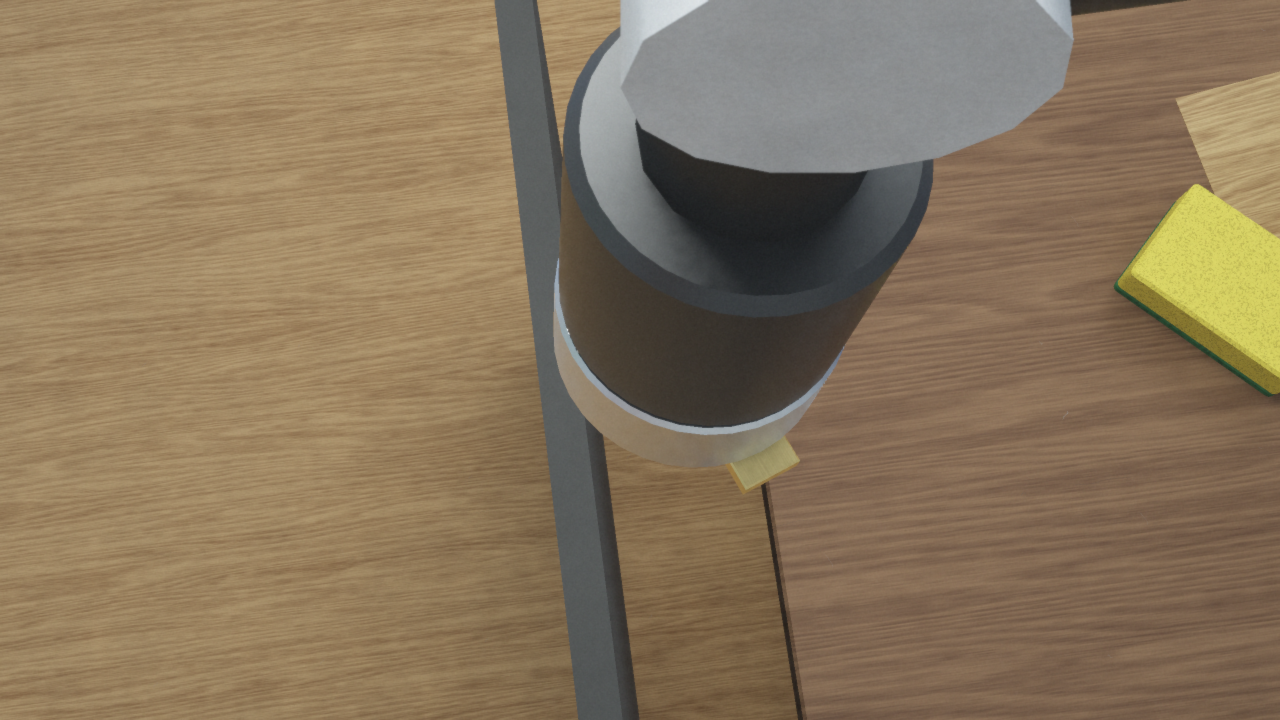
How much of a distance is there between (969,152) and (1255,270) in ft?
0.588

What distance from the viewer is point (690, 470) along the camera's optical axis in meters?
1.416

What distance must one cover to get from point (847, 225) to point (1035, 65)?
7.6 centimetres

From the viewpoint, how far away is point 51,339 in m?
1.458

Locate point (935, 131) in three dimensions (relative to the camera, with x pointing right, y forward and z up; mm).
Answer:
(42, 180, 33)

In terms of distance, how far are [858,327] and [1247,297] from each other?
223 millimetres

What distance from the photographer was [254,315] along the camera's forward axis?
146.3 centimetres

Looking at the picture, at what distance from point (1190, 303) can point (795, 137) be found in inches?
24.43

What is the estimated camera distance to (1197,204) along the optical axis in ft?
2.434

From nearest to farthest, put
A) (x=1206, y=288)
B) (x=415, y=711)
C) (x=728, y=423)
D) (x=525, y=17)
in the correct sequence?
1. (x=728, y=423)
2. (x=525, y=17)
3. (x=1206, y=288)
4. (x=415, y=711)

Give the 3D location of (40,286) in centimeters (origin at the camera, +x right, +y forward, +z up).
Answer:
(-70.3, 147.4, 8.6)

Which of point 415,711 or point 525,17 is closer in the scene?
point 525,17

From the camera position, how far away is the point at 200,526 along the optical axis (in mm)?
1403

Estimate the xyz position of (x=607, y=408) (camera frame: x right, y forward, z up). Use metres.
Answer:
(-0.008, 0.306, -0.012)

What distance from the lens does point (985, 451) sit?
2.423 ft

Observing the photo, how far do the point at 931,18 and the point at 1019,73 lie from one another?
0.066ft

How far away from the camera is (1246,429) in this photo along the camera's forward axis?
0.741 m

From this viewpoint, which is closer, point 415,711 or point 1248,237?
point 1248,237

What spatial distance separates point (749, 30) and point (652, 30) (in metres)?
0.012

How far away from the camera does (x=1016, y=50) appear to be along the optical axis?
0.157 m

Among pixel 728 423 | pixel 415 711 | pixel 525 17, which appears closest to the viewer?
pixel 728 423

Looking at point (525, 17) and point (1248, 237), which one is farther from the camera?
point (1248, 237)

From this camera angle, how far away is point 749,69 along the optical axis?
0.529 feet
